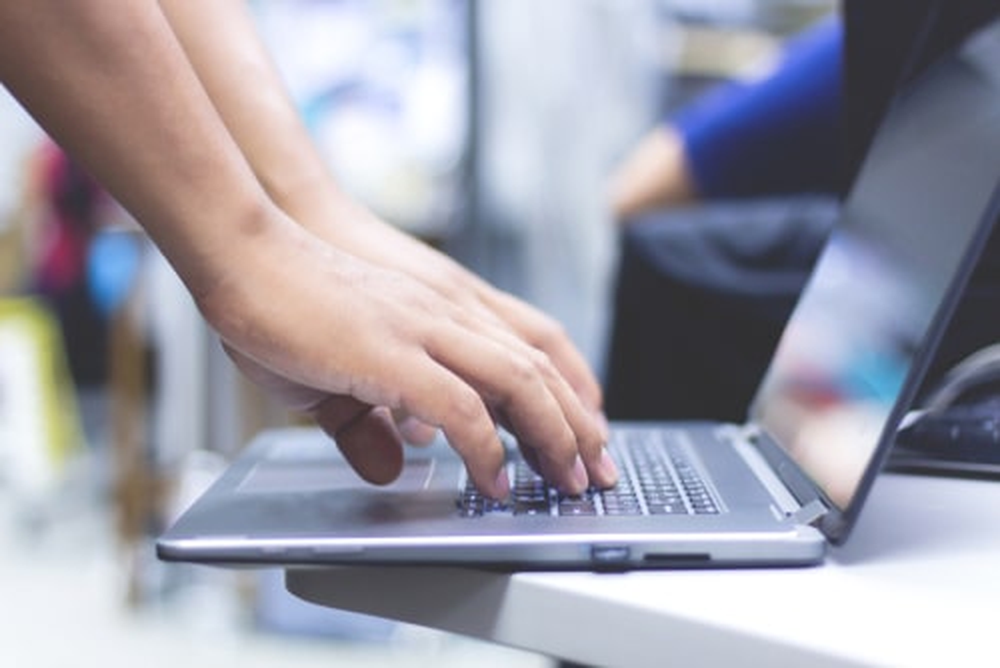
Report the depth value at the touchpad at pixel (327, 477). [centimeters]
76.6cm
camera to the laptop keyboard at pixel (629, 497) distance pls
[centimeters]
71.7cm
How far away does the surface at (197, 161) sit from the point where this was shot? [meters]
0.671m
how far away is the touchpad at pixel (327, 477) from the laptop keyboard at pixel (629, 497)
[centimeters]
13.3cm
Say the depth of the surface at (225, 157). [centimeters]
68.0cm
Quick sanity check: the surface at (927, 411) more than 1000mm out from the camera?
no
